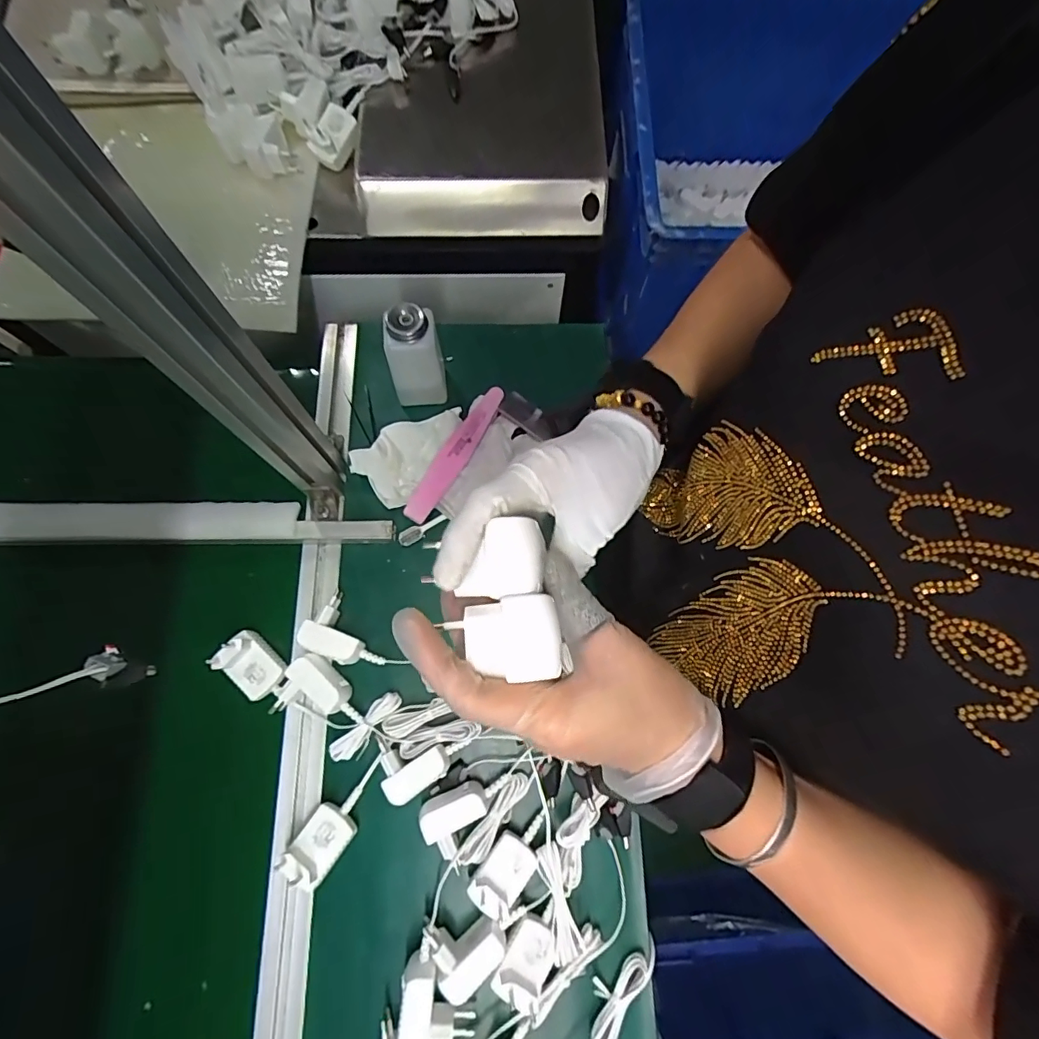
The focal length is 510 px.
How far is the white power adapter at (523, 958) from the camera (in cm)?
41.6
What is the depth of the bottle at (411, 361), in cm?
52.8
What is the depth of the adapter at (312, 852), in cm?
43.8
